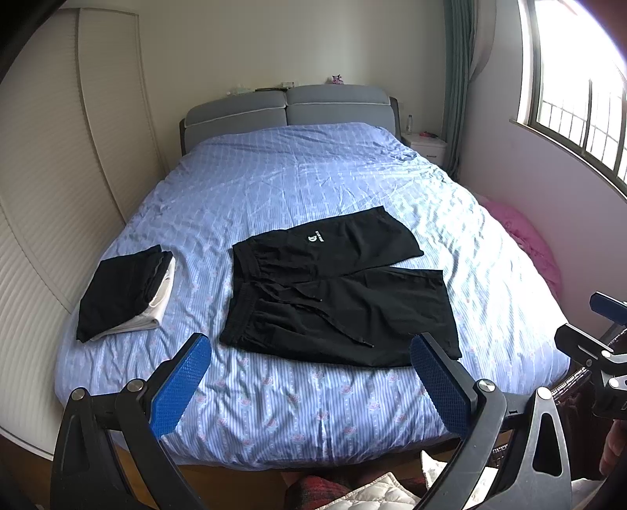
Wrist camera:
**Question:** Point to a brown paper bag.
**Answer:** not in the image

**Question:** Distance of the spot at [212, 298] from the lens?
**Answer:** 57.8 centimeters

**Question:** Determine whether the spot at [477, 104] or the spot at [123, 330] is closer to the camera.
**Answer:** the spot at [123, 330]

**Question:** Find a bed. Give the pixel, then the depth in cm.
**Answer:** [274, 411], 39.3 centimeters

